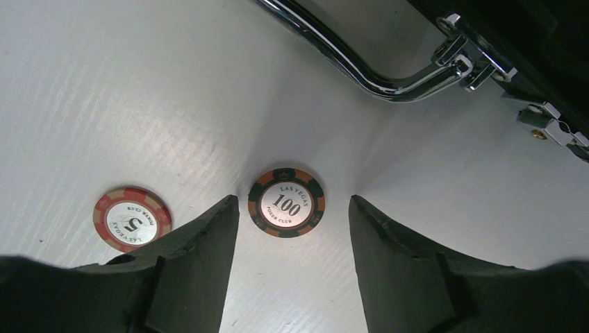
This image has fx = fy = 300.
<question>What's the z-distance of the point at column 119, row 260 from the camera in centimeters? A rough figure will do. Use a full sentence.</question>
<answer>From the lens, the point at column 119, row 260 is about 7 centimetres away.</answer>
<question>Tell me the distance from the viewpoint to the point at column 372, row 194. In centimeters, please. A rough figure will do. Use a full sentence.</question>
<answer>The range from the camera to the point at column 372, row 194 is 16 centimetres.</answer>
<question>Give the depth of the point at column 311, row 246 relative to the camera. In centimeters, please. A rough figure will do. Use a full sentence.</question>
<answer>The camera is separated from the point at column 311, row 246 by 17 centimetres.</answer>
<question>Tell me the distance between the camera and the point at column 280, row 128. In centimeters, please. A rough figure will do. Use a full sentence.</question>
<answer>From the look of it, the point at column 280, row 128 is 14 centimetres from the camera.</answer>
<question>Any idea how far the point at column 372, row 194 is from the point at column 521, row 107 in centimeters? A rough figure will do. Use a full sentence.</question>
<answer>distance from the point at column 372, row 194 to the point at column 521, row 107 is roughly 7 centimetres</answer>
